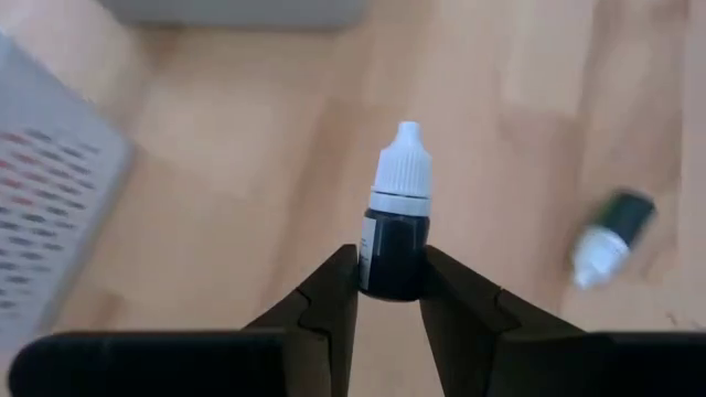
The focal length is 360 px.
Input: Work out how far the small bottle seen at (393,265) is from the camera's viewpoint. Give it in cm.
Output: 9.4 cm
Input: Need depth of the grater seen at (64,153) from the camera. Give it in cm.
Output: 16.2 cm
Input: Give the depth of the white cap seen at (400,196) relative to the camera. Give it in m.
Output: 0.094 m
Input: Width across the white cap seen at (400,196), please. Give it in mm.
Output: 14 mm
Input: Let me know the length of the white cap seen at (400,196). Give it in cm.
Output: 2.6 cm
